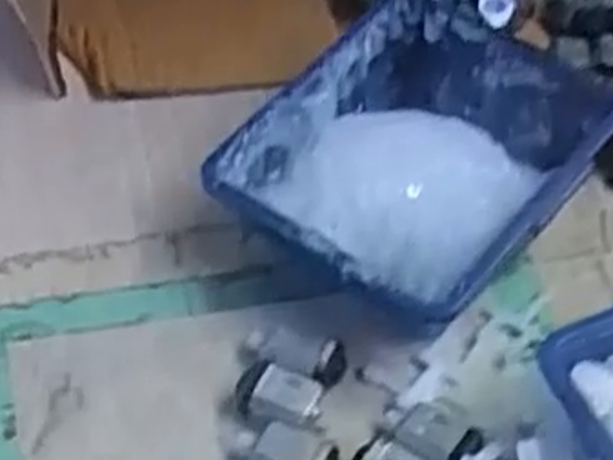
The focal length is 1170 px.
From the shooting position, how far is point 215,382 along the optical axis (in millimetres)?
403

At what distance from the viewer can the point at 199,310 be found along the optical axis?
434 mm

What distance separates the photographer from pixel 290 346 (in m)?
0.401

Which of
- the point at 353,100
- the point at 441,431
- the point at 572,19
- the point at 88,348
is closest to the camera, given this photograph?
the point at 441,431

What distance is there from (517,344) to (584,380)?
57mm

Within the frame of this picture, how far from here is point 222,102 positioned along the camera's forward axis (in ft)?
1.695

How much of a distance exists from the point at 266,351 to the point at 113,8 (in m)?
0.243

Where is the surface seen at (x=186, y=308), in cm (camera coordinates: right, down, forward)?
(-4.4, 2.9, 43.3)

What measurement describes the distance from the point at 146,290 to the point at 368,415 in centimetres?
9.9

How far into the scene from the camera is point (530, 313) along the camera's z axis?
424mm

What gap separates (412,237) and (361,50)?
0.083 m

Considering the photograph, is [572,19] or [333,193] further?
[572,19]

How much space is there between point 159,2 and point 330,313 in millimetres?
217

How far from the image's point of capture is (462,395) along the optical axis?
1.302 ft

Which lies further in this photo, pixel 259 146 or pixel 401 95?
pixel 401 95

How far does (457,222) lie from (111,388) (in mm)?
135

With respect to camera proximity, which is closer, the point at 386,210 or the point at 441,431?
the point at 441,431

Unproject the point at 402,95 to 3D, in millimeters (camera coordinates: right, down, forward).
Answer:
(40, -55, 485)

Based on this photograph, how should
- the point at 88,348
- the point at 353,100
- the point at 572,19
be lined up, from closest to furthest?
the point at 88,348, the point at 353,100, the point at 572,19

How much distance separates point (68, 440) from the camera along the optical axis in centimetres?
38.5

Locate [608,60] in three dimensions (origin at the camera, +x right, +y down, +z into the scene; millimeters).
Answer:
(133, -74, 515)

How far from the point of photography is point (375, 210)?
1.393 feet

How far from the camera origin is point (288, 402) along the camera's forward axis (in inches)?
15.03
